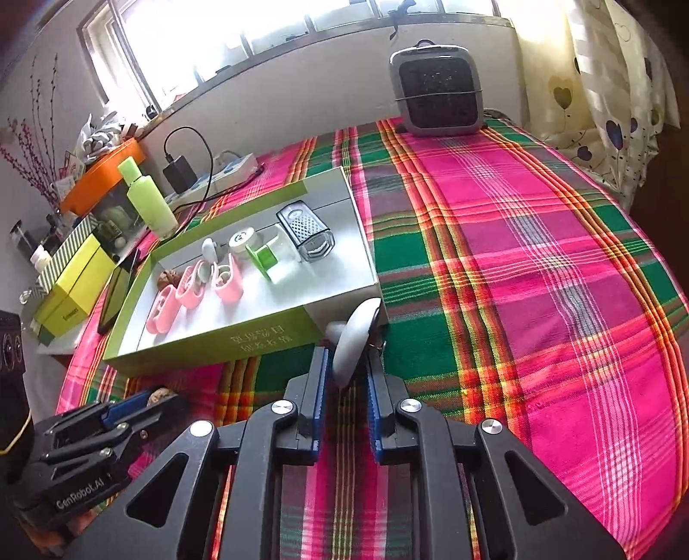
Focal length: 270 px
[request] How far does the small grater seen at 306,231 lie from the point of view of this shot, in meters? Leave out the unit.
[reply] 0.189
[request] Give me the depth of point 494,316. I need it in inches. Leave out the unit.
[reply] 5.0
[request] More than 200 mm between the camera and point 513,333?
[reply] No
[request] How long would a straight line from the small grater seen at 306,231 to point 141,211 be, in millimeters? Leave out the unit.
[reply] 330
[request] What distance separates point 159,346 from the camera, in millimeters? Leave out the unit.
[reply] 141
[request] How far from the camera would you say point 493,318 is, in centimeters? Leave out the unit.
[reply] 12.8
